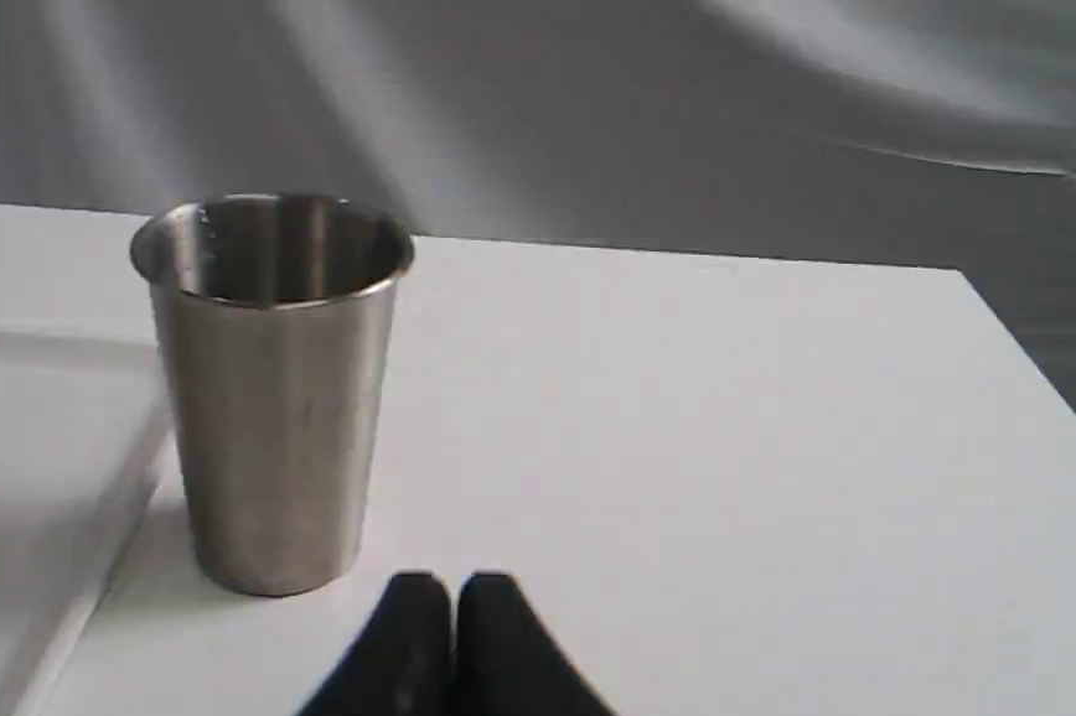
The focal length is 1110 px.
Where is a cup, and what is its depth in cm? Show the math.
Position in the image: (273, 270)
Edge pixels: (260, 195), (341, 574)
Apparent size = √((341 − 260)² + (574 − 195)²) = 388 px
Real size ≈ 13.5 cm
Depth = focal length × real size ÷ apparent size = 1110 × 13.5 ÷ 388 = 38.6 cm
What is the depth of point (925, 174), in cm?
90.9
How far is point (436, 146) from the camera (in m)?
0.905
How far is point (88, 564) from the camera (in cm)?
38.8
